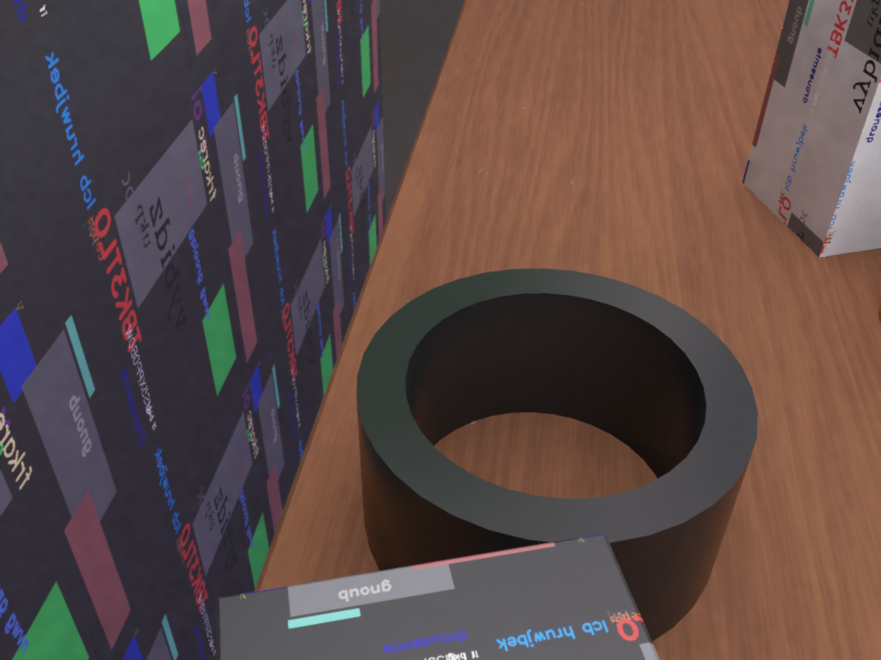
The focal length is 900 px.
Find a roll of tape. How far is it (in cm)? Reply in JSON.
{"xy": [566, 370], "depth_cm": 27.5}
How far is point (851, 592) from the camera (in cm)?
23.8
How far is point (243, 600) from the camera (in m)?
0.14
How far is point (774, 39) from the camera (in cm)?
53.8
